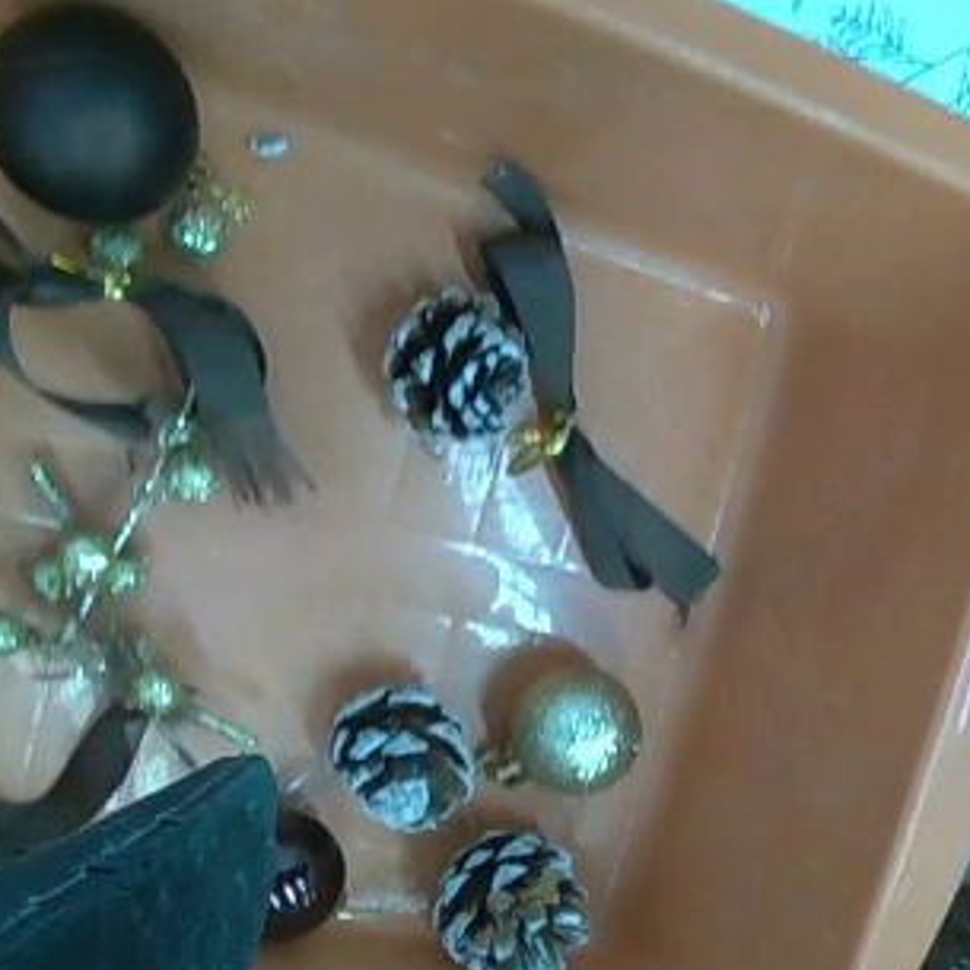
the gold glitter ball @ (580,717) span across - 3.9 centimetres
the gold glitter ball @ (580,717) depth (from camera) - 36.9 centimetres
more distant: the dark ball @ (90,116) or the pine cone @ (507,901) - The pine cone
the tray @ (834,291) ↔ the pine cone @ (507,901) distance - 20.0 centimetres
